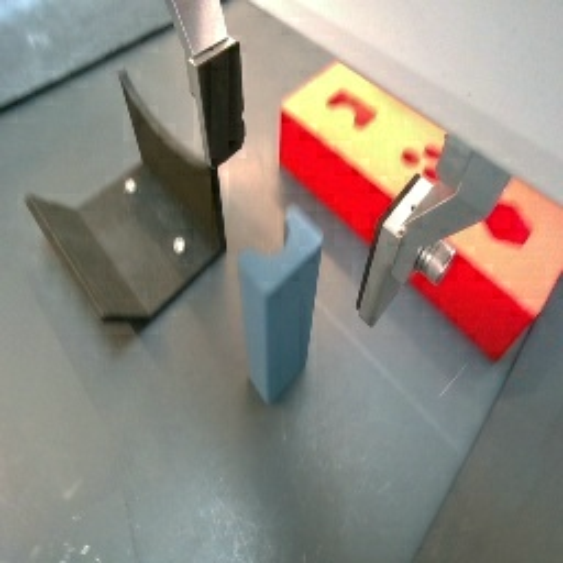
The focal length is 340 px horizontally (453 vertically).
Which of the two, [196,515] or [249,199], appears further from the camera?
[249,199]

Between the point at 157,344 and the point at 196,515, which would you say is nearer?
the point at 196,515

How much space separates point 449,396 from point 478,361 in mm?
34

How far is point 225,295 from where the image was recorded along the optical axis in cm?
27.4

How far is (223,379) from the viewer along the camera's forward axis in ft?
0.797

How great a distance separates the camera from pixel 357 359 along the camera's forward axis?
0.251 meters

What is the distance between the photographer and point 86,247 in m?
0.270

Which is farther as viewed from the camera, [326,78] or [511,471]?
[326,78]

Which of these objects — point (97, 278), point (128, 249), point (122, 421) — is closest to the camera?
point (122, 421)

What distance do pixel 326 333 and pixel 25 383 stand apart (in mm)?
217

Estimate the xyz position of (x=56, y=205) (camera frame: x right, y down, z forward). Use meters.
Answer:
(-0.184, -0.048, 0.286)

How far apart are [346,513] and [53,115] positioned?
16.36 inches

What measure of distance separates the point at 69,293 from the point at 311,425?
20.5cm

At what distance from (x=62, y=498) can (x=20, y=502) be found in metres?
0.025

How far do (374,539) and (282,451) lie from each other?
6.6cm

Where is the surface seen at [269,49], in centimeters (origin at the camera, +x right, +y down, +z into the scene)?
(-0.7, -22.7, 44.5)

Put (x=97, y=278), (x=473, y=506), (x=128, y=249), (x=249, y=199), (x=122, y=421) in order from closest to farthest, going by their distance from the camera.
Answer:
(x=473, y=506), (x=122, y=421), (x=97, y=278), (x=128, y=249), (x=249, y=199)

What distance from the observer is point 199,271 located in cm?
27.9

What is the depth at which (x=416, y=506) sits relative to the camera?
207 millimetres

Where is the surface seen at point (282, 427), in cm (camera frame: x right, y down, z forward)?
(0.5, 7.3, 22.8)

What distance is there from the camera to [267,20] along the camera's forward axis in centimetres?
48.1

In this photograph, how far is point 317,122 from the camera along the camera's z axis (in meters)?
0.294

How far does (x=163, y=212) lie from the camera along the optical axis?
11.99 inches
